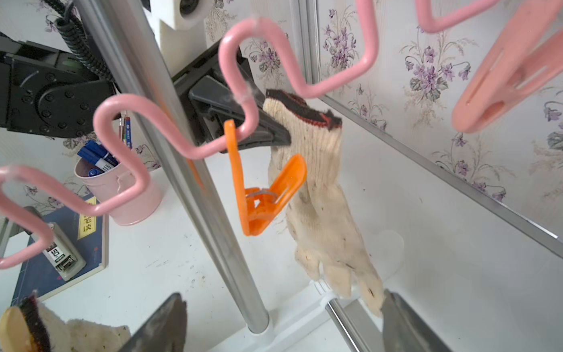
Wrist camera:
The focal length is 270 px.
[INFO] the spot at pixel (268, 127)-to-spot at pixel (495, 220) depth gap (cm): 20
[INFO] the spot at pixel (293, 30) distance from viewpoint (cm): 66
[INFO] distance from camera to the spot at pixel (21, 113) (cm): 21
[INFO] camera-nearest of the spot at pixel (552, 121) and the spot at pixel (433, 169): spot at pixel (552, 121)
